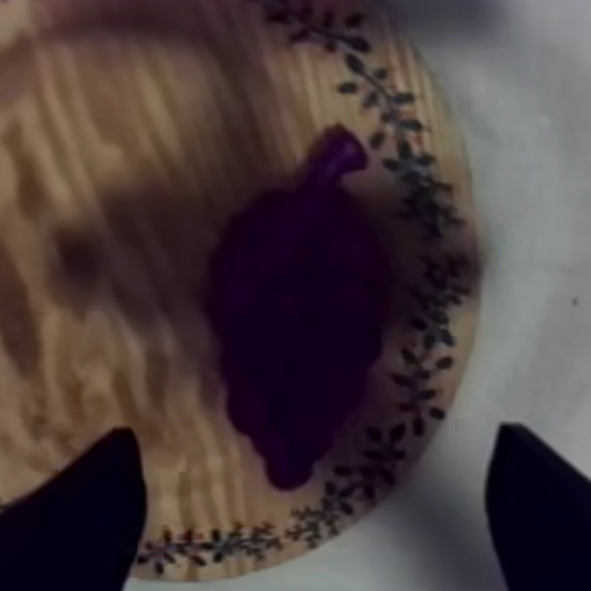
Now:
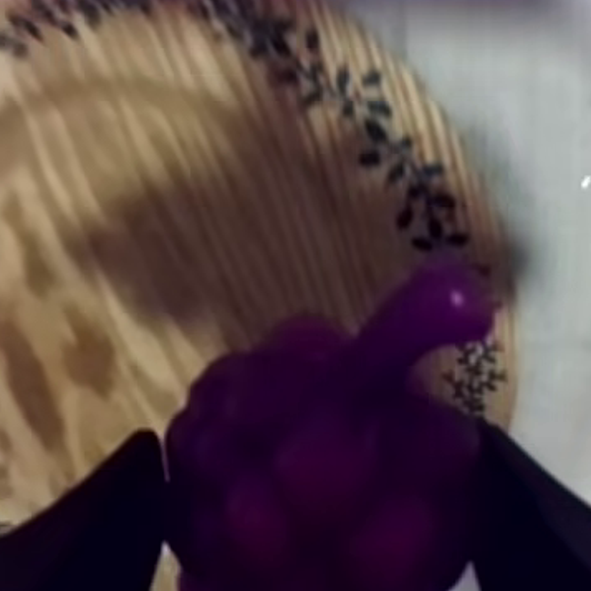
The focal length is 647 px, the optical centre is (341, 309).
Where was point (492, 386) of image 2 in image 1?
[457, 300]
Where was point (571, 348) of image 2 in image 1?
[531, 271]
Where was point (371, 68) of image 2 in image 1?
[354, 11]
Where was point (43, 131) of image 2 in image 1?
[52, 63]
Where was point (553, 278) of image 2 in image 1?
[512, 204]
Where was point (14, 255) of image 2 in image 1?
[9, 179]
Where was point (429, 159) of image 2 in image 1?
[401, 89]
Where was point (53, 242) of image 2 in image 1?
[49, 166]
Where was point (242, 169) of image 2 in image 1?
[232, 96]
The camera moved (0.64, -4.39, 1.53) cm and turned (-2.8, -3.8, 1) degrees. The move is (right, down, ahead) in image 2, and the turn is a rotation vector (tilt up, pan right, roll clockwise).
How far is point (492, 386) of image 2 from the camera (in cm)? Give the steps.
In image 1: (457, 300)
Lens distortion: small
Corrected for the turn = (457, 300) rotated by (2.8, 3.8, -1) degrees = (502, 266)
Disparity in y = 266 - 386 = -120 px
Pixels from centre = 266 - 309 = -43 px
Depth = (focal length × move down - pixels from centre × move ahead) / disparity = (647 × (-4.39) - (-43) × 1.53) / (-120) = (-2840.33 - (-65.79)) / (-120) = -2774.54 / (-120) = 23.1 cm
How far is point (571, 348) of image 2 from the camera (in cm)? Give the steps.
In image 1: (531, 271)
Lens distortion: too large to triangulate
Estimated depth ≈ 23.2 cm
